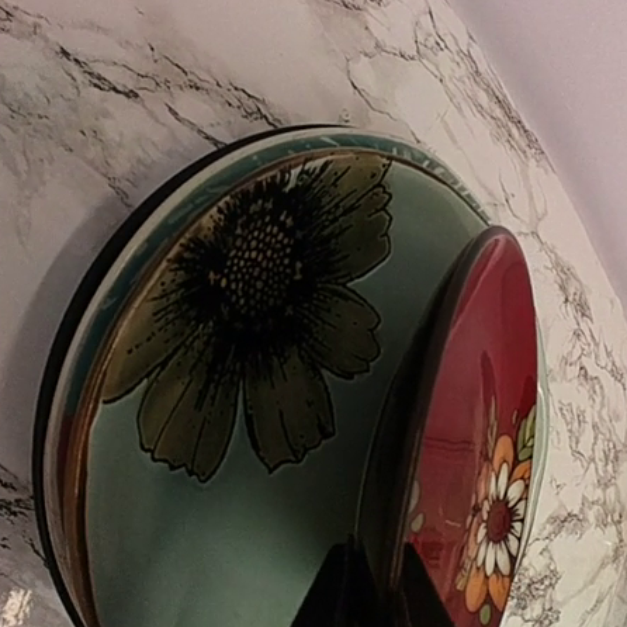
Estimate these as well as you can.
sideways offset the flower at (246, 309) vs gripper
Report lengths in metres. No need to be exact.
0.03 meters to the left.
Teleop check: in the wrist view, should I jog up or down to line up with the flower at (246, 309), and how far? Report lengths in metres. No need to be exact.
0.04 meters up.
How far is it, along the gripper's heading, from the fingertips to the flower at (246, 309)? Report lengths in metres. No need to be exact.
0.04 meters.
